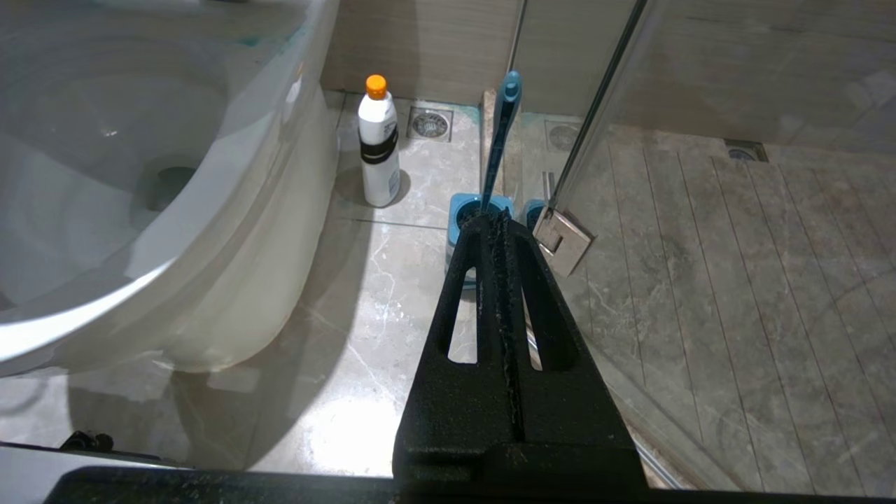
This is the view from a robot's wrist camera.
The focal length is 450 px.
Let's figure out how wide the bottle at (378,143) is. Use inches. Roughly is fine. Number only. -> 3
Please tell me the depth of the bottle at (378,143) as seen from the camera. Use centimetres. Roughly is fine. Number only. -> 76
